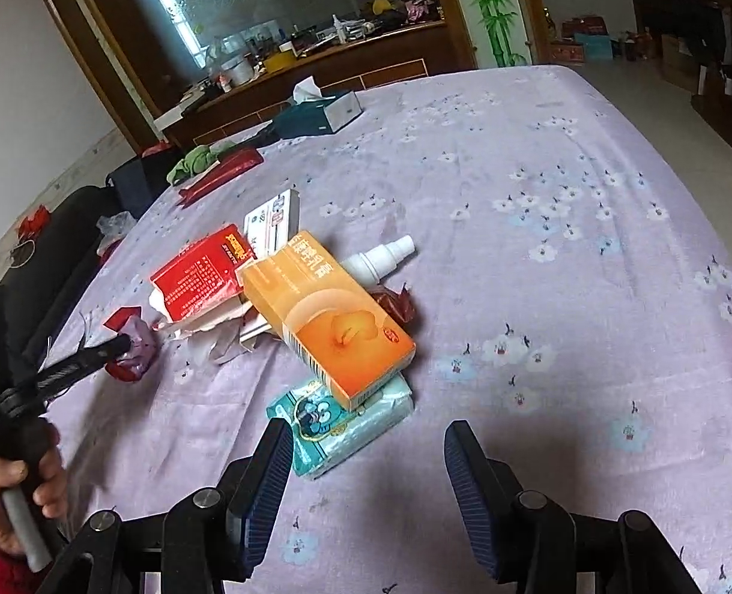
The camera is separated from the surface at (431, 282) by 0.265 metres.
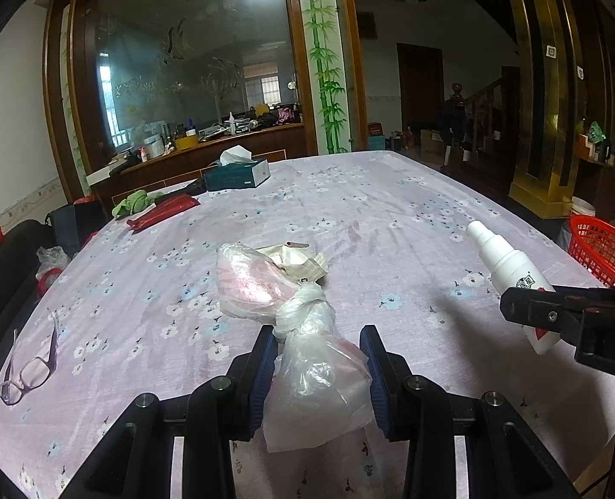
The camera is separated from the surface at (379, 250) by 0.307 metres.
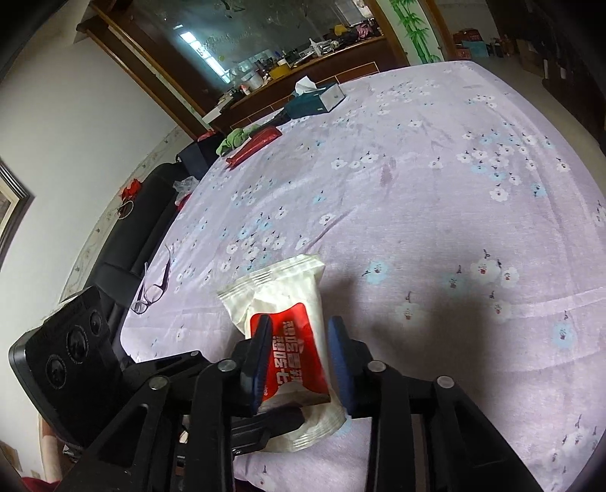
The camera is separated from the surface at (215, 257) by 0.362 metres.
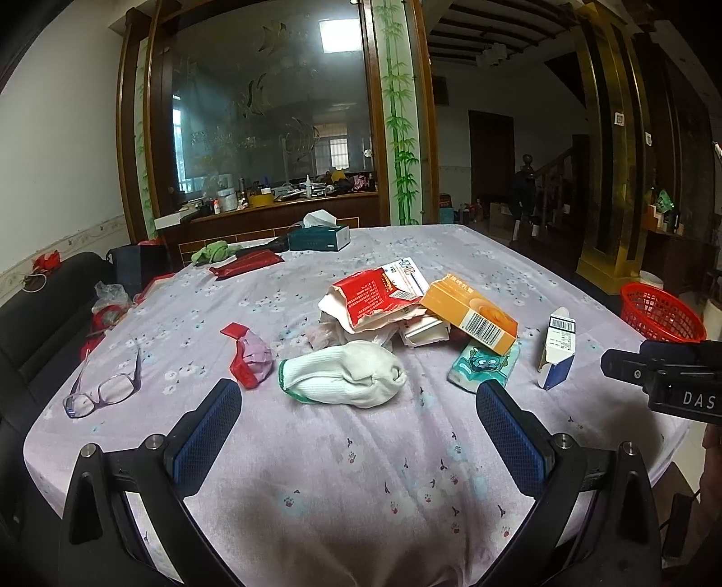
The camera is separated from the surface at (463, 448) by 0.178 metres.
